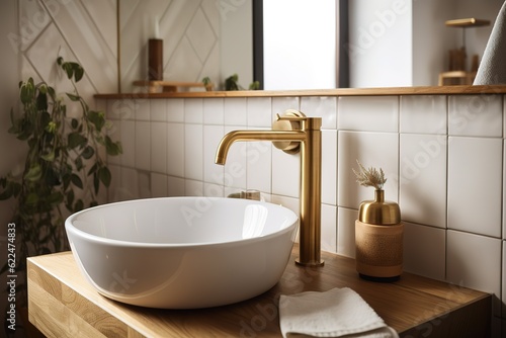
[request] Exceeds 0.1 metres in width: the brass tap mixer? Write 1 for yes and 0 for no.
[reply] 1
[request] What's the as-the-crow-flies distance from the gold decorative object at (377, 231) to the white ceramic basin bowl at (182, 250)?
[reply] 0.37 metres
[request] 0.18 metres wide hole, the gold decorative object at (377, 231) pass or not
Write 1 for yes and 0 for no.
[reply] 1
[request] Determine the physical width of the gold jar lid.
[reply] 0.07 metres
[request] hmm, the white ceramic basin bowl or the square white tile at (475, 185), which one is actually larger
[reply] The white ceramic basin bowl
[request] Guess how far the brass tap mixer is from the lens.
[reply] 1.64 metres
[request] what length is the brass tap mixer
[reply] 0.30 metres
